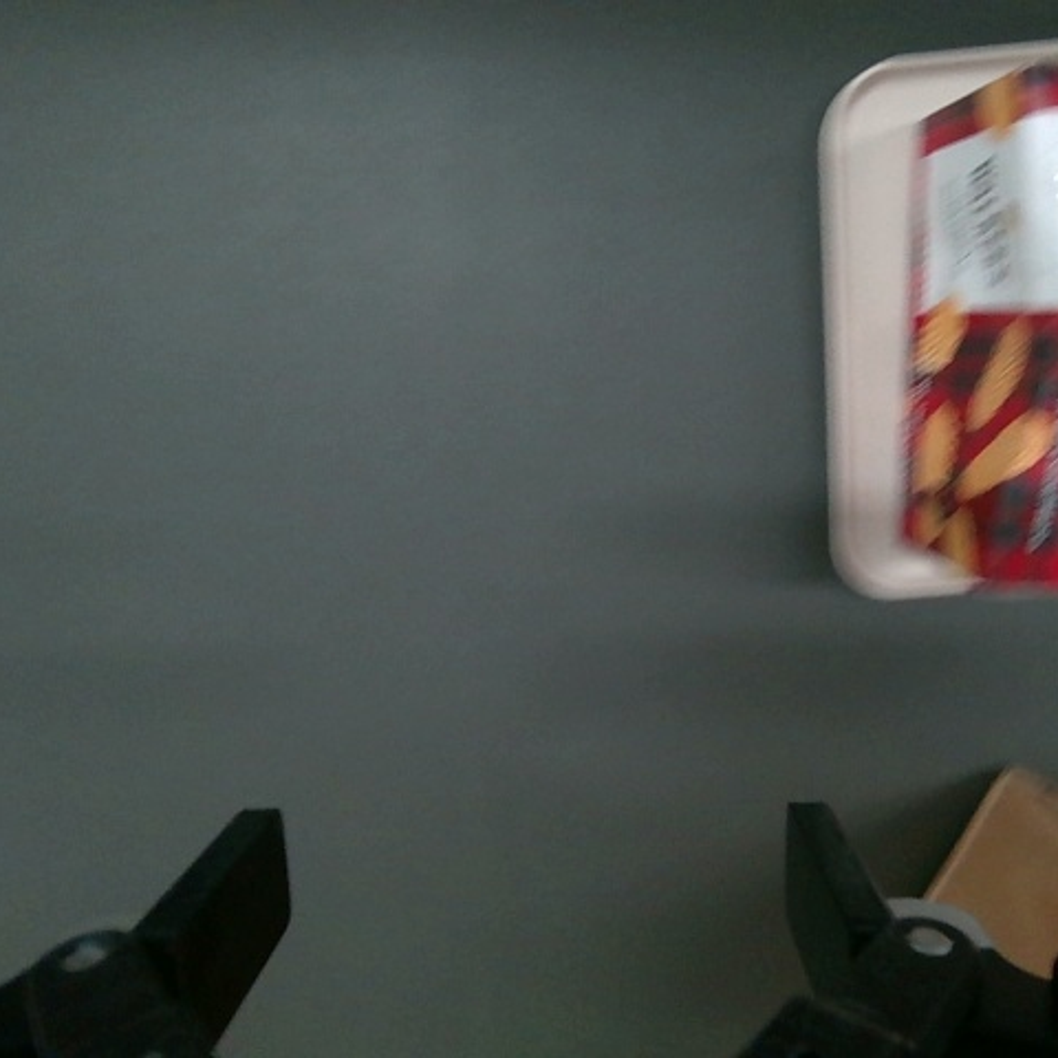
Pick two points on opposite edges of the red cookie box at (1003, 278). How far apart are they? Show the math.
Actual size ≈ 21.1 cm
Endpoints: (971, 581), (1027, 68)
Size in the image = √((1027 − 971)² + (581 − 68)²) = 516 px
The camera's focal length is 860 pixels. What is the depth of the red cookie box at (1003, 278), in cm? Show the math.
Distance = focal length × actual size / size in the image = 860 × 21.1 / 516 = 35.2 cm
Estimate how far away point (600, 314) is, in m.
0.439
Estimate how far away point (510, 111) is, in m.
0.416
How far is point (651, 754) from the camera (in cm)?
49.8
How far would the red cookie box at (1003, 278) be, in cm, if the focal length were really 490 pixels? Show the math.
Distance = focal length × actual size / size in the image = 490 × 21.1 / 516 = 20.0 cm
